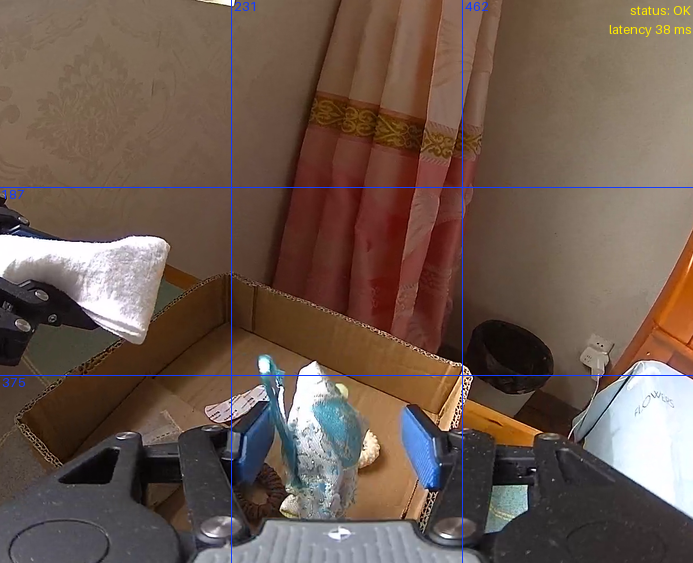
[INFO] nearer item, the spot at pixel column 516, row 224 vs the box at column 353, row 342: the box at column 353, row 342
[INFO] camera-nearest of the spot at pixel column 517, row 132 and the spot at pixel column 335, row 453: the spot at pixel column 335, row 453
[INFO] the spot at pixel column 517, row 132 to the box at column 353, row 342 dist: 862 mm
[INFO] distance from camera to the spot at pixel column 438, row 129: 685 mm
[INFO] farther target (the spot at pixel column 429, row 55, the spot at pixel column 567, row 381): the spot at pixel column 567, row 381
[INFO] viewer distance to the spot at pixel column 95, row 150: 366 mm
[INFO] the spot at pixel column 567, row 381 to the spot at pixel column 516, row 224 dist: 540 mm
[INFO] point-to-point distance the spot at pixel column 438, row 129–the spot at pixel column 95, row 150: 566 mm
